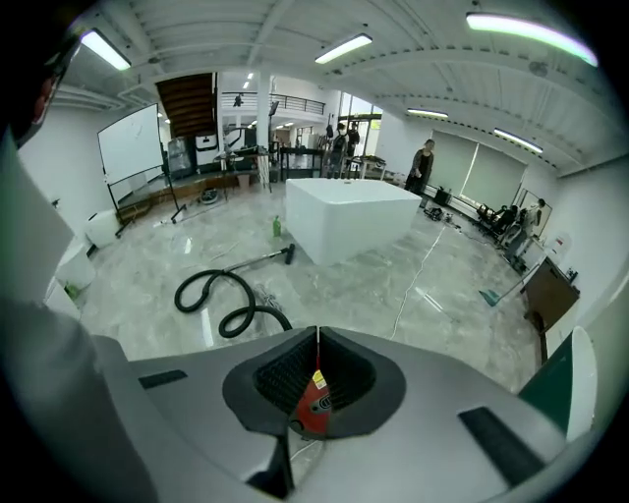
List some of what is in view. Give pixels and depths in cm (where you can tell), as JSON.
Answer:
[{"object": "white bathtub", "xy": [344, 221], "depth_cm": 108.1}, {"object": "white cable", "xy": [407, 292]}, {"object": "black hose", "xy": [177, 294]}]

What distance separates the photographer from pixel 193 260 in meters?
1.179

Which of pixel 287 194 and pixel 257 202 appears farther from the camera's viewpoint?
pixel 257 202

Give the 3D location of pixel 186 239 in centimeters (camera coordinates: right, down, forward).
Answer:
(-153.3, -17.8, 141.6)

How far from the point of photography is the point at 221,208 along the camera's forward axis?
2.109 meters

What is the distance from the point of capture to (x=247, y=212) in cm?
203.6

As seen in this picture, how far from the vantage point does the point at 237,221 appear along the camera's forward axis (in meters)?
1.817

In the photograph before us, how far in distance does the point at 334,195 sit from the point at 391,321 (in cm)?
103.2

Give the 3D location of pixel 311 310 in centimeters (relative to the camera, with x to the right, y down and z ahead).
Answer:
(-3.8, 38.3, 96.8)

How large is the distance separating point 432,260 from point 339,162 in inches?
150.33

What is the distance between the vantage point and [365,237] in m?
1.352

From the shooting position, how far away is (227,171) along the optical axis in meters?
3.002

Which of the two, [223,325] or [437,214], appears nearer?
[223,325]

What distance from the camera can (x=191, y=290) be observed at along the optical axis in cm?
94.1

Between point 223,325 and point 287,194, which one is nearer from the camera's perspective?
point 223,325

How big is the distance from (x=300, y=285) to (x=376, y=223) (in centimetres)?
89.0

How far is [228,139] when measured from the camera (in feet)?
9.096

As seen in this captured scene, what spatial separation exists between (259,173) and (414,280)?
3796mm
